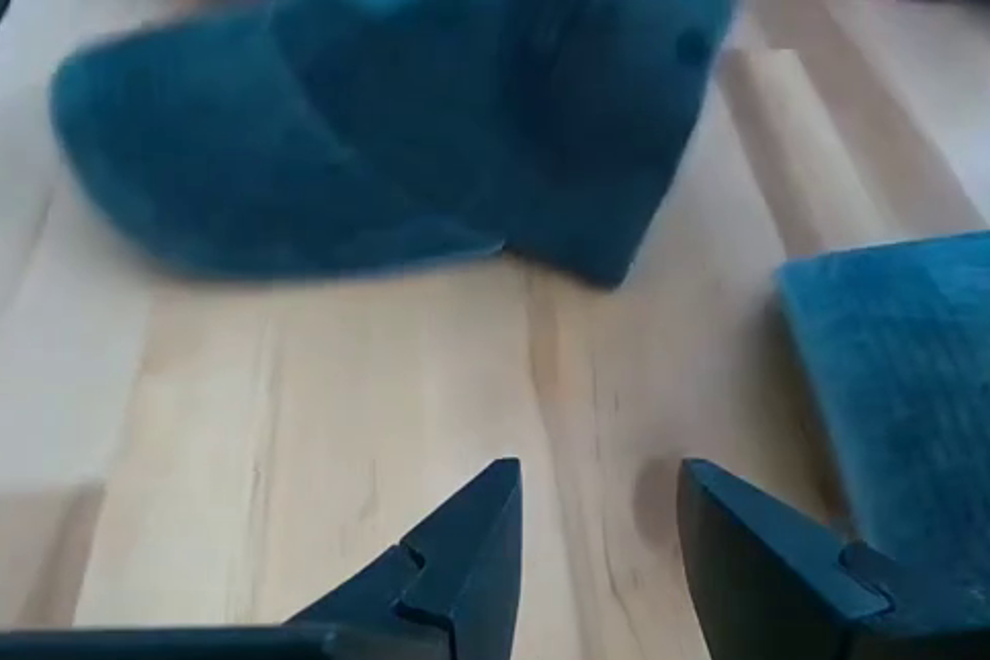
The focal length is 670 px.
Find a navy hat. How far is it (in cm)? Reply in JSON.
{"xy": [310, 136], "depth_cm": 20.7}
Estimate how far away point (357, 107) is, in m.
0.20
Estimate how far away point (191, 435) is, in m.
0.19
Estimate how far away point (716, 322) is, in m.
0.23
